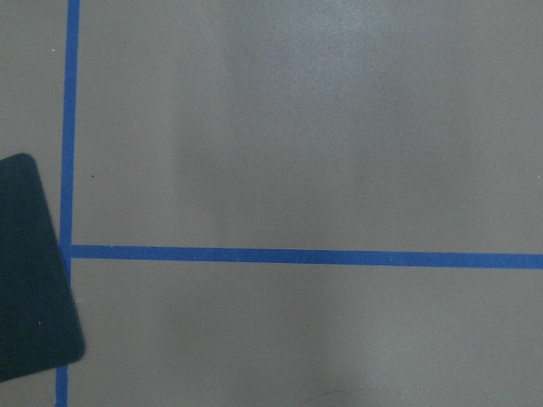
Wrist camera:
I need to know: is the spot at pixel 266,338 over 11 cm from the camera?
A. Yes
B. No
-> A.
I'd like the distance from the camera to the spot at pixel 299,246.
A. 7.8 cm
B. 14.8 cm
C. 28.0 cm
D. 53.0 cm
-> C.
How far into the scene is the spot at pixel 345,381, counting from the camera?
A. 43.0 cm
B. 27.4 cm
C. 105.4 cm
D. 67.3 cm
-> B.
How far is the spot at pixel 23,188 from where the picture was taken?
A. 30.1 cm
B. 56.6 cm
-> A.
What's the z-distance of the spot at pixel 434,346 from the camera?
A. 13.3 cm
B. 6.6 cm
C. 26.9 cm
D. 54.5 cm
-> C.
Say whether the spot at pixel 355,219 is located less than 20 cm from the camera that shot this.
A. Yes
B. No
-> B.
